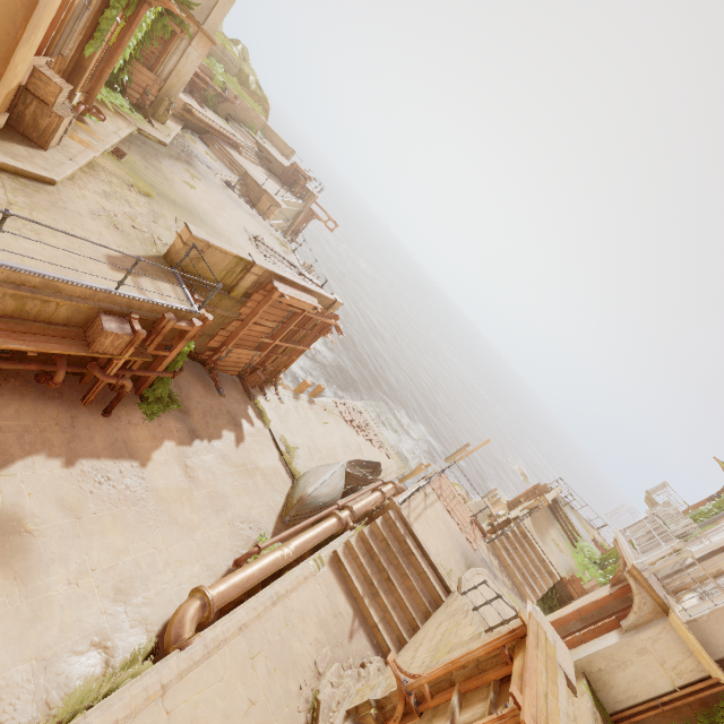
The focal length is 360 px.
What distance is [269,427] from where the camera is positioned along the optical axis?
49.9 feet

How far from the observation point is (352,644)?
870 centimetres

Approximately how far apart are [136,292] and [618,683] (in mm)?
13834

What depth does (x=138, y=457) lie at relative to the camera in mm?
9195

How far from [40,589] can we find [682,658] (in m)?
12.5

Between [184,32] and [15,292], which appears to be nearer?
[15,292]

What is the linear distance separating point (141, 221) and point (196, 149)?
42.1 ft

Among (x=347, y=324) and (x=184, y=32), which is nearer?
(x=184, y=32)

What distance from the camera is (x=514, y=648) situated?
18.5 feet

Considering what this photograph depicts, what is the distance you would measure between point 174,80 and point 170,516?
62.6 ft

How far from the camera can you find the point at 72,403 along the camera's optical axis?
838 centimetres

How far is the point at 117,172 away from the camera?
1130 cm

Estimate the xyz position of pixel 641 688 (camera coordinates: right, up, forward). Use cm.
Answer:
(600, -700, 776)

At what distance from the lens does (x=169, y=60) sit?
16.1 metres

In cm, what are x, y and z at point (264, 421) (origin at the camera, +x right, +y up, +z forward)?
(-413, -251, 1529)

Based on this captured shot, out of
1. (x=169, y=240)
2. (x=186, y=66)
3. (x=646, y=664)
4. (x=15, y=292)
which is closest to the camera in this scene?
(x=15, y=292)

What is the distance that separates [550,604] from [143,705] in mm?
16005

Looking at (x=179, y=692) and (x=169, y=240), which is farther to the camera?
(x=169, y=240)

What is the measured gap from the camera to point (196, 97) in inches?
907

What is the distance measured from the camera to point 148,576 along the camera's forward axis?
25.5 ft

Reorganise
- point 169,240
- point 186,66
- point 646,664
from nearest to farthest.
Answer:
point 646,664
point 169,240
point 186,66

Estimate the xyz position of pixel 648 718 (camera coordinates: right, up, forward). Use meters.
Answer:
(6.02, -7.49, 7.60)

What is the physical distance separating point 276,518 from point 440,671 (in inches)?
280
